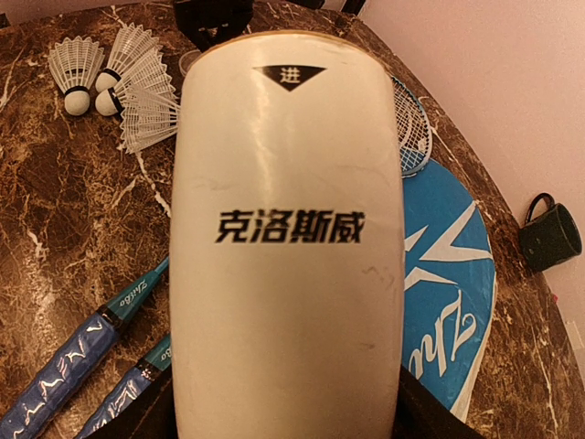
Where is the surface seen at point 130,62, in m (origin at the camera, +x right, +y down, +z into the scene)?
(-0.156, -0.160, 0.264)

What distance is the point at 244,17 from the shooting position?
233mm

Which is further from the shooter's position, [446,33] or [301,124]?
[446,33]

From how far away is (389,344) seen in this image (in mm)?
61

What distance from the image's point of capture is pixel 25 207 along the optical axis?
20.1cm

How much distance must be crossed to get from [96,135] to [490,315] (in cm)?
44.2

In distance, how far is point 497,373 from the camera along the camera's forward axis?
0.920 feet

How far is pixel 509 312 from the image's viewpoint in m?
0.330

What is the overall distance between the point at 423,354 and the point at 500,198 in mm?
354

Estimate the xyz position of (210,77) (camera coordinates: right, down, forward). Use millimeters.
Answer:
(-15, -29, 58)

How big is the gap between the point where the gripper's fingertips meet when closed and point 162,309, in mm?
147

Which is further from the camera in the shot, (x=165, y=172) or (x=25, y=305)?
(x=165, y=172)

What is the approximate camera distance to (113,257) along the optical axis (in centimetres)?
21.4

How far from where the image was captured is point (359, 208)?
56 millimetres

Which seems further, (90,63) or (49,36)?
(49,36)

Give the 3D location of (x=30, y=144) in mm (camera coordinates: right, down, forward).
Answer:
(-242, -72, 225)

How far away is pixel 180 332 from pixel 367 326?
0.038 m

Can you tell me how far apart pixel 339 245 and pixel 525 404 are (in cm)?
44.0

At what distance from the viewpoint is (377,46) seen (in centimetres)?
54.5

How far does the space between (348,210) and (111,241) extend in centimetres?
22.0

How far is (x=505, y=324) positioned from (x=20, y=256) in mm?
521

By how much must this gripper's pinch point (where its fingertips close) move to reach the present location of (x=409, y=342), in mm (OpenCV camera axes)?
(106, 51, 143)

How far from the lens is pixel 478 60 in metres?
0.438

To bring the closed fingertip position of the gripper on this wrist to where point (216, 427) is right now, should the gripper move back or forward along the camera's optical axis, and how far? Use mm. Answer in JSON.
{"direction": "back", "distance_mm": 40}

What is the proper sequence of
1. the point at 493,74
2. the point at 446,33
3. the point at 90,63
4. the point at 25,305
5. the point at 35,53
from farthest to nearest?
the point at 446,33, the point at 493,74, the point at 35,53, the point at 90,63, the point at 25,305

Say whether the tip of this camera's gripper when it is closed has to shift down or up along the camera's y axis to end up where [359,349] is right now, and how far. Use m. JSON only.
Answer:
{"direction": "up", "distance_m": 0.027}

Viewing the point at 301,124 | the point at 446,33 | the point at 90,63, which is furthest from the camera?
the point at 446,33
